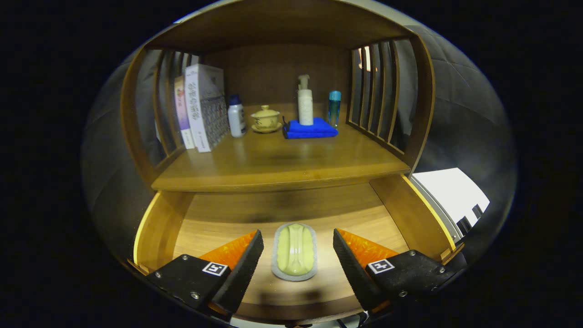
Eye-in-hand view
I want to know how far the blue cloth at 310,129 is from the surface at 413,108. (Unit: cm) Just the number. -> 26.4
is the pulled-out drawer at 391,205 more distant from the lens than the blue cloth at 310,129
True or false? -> False
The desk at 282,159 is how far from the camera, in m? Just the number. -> 0.275
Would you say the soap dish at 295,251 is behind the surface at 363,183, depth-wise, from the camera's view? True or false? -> False
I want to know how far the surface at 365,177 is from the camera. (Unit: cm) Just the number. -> 23.1
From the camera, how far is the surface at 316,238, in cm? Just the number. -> 24.5
